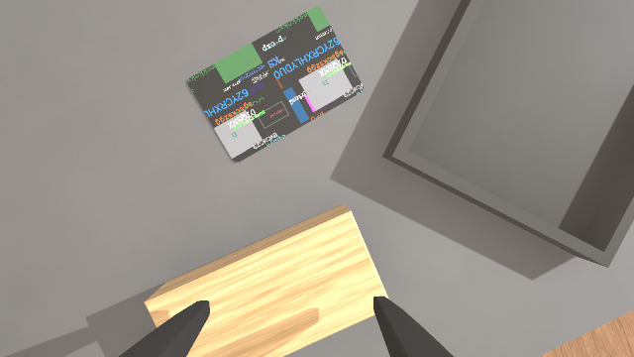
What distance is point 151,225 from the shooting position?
6.97 inches

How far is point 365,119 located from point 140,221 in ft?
0.464

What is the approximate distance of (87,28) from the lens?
169 millimetres

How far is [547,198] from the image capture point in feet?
0.609

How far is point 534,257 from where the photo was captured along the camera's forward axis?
0.191 metres

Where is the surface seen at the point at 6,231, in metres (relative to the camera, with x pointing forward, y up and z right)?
(0.173, -0.030, -0.173)

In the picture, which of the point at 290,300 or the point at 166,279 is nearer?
the point at 290,300

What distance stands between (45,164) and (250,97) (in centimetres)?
11.9

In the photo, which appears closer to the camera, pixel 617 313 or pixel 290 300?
pixel 290 300

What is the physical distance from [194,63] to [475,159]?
170 mm

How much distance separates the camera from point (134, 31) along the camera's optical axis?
0.560 feet

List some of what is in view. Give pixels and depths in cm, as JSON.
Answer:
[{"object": "tray", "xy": [532, 118], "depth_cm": 18.2}, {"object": "card", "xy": [275, 84], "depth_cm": 17.5}, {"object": "block", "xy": [278, 290], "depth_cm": 15.5}]

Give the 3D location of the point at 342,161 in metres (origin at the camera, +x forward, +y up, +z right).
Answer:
(0.181, 0.010, 0.015)

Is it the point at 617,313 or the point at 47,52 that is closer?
the point at 47,52

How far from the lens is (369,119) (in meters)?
0.180

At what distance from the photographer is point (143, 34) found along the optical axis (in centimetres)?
17.1

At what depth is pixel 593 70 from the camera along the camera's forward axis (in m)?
0.183

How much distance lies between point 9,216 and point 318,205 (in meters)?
0.173
